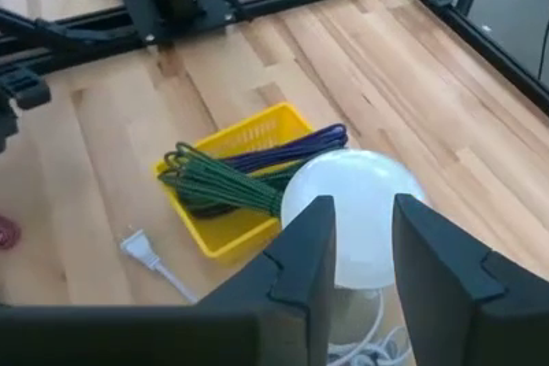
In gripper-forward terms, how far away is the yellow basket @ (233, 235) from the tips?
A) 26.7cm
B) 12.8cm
A
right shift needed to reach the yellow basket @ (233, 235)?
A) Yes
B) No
B
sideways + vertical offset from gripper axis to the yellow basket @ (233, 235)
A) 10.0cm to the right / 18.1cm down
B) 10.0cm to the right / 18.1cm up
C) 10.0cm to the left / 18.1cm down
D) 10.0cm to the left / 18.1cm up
C
